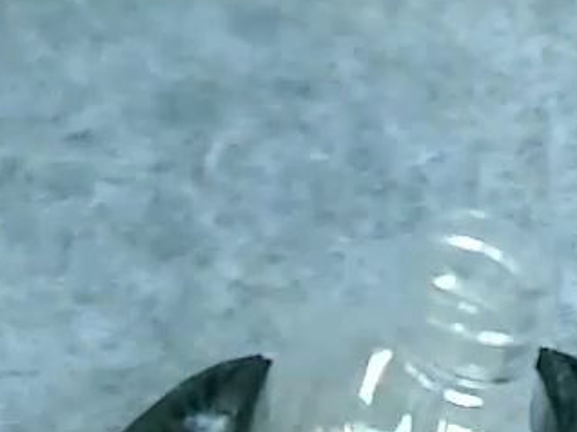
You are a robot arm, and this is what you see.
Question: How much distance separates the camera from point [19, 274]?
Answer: It's 148 mm away.

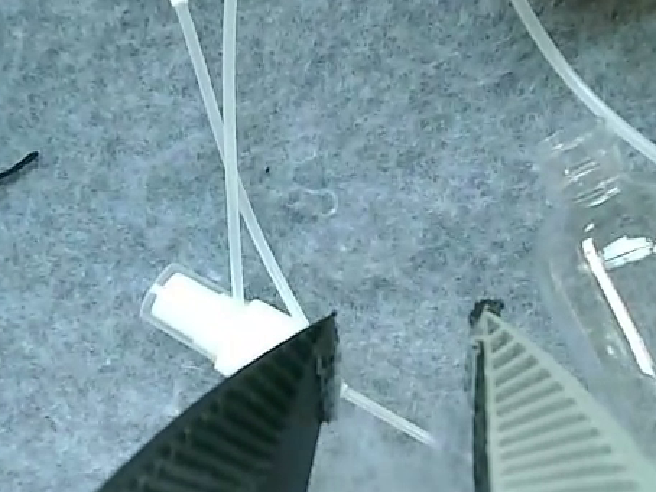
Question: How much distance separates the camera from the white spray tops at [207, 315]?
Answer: It's 173 mm away.

